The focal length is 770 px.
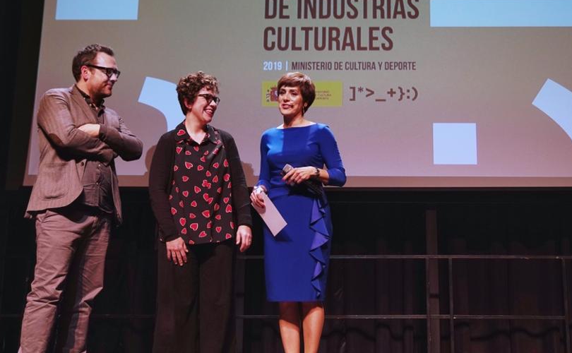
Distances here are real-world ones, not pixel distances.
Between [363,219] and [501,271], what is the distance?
771mm

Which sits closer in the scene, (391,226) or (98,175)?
(98,175)

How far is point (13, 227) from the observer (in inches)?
168

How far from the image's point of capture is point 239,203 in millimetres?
2581

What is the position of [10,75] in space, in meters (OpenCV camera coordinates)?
(-1.50, -0.55, 4.29)

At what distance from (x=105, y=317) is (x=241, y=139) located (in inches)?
45.2

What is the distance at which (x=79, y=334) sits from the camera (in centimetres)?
263

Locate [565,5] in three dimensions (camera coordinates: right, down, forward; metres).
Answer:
(1.39, -0.85, 3.69)

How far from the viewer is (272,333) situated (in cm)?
400

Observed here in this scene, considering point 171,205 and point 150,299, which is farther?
point 150,299

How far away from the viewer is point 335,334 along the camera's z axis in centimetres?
397

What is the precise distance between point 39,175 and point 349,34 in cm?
178

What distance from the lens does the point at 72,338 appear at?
2.62 meters

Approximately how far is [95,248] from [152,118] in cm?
125

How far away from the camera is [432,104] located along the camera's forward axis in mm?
3666

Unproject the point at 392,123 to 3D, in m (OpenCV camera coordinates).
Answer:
(0.52, -0.26, 3.66)

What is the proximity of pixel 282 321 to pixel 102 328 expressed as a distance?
5.97 ft

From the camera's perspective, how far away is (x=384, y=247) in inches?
158

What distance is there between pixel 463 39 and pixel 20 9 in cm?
242

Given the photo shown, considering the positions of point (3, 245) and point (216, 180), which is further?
point (3, 245)

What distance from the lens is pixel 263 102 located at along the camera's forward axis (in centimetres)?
373
